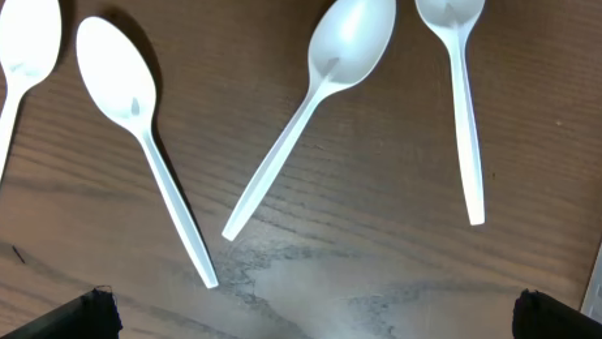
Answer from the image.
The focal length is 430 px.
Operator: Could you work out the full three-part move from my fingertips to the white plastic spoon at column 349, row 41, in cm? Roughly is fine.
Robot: 2 centimeters right, 3 centimeters up, 16 centimeters forward
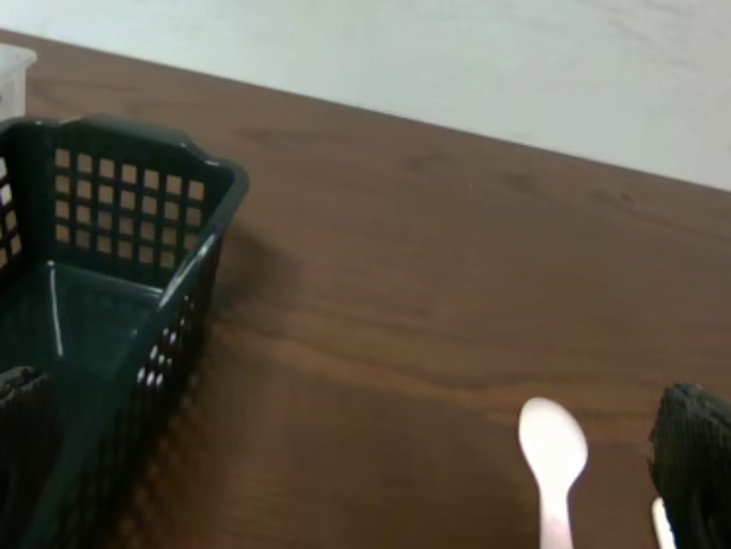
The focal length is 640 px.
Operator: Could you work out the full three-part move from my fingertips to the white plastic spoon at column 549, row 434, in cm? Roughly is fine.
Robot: 10 centimeters right, 17 centimeters down, 17 centimeters forward
